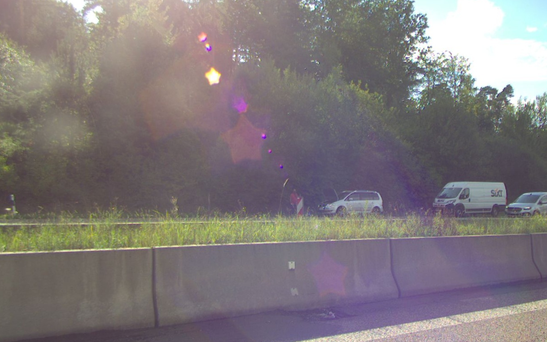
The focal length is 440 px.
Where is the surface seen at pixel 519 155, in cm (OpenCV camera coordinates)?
(2571, -155, 4479)

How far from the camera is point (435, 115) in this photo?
38.0 m

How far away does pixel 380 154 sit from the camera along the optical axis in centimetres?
3149

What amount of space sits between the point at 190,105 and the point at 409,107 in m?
45.0

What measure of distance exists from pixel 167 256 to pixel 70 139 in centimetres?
2384

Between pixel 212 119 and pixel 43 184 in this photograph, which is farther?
pixel 212 119

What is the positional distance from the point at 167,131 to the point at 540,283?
24.4 m

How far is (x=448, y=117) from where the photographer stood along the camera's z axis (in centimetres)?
3745

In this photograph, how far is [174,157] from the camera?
27605mm

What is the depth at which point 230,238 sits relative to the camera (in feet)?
18.1

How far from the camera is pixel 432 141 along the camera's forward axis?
1457 inches

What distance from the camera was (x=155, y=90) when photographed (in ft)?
91.9

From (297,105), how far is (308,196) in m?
6.40

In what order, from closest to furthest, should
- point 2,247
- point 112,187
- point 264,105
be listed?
1. point 2,247
2. point 112,187
3. point 264,105

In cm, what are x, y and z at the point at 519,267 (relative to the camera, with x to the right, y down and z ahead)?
(452, 169, 777)

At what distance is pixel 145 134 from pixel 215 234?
23.7m

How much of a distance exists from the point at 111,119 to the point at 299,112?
39.0 feet

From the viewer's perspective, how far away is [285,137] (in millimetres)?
30837

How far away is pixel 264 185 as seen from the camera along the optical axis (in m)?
27.8

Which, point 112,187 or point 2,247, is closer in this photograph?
point 2,247

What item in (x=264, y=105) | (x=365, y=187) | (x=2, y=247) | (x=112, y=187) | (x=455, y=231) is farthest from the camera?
(x=365, y=187)

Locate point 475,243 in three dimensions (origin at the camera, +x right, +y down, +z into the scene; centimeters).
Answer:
(353, 122, 745)

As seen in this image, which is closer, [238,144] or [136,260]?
[136,260]
